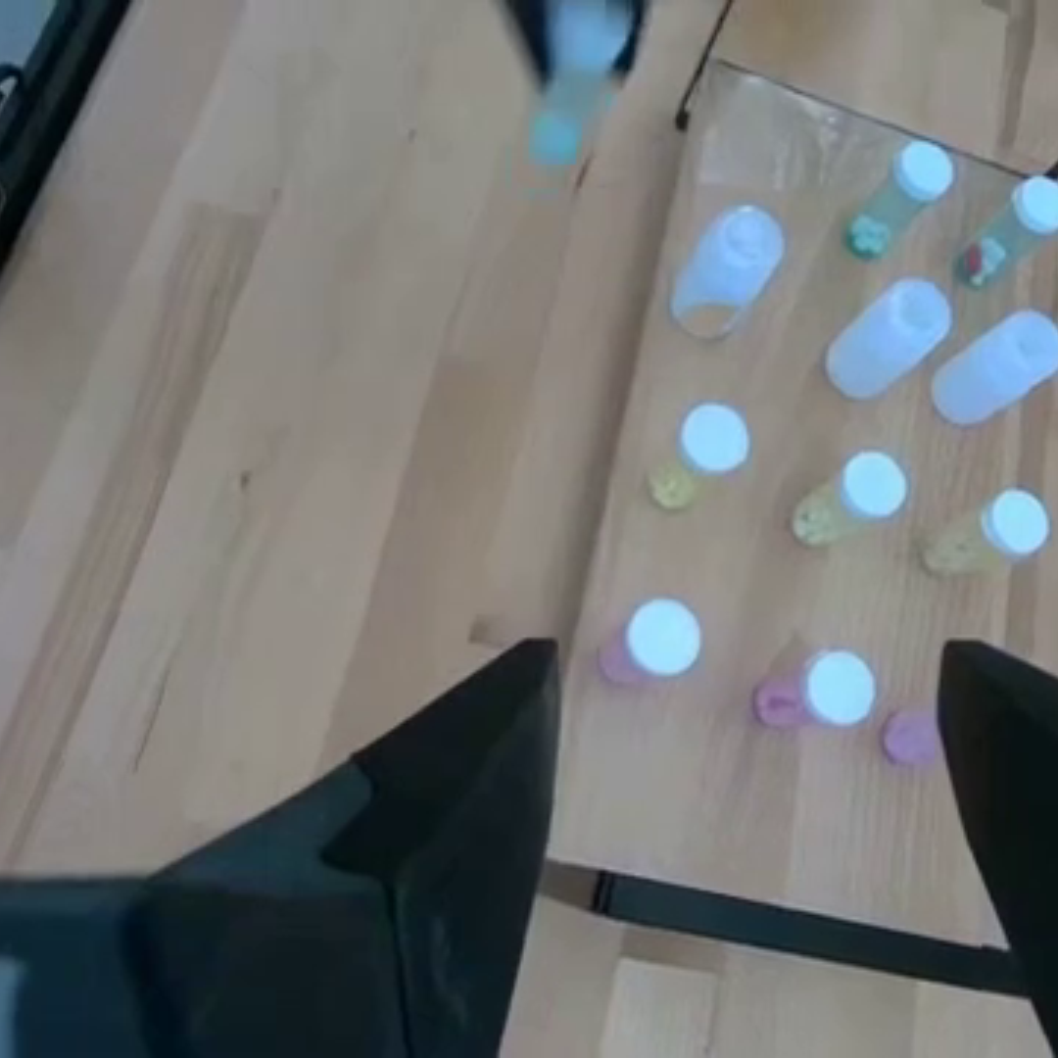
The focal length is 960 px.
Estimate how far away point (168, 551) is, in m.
0.401
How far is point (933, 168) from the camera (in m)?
0.431
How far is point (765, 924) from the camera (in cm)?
37.9
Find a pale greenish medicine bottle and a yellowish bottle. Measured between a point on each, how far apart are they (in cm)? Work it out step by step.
Pale greenish medicine bottle: pixel (918, 180), depth ~ 42.8 cm
Yellowish bottle: pixel (859, 498), depth ~ 37.3 cm
Offset in the image plane ~ 14.9 cm
Depth offset = 42.8 - 37.3 = 5.5 cm
Total distance = sqrt(offset in the image plane**2 + depth offset**2) = sqrt(14.9**2 + 5.5**2) = 15.9 cm
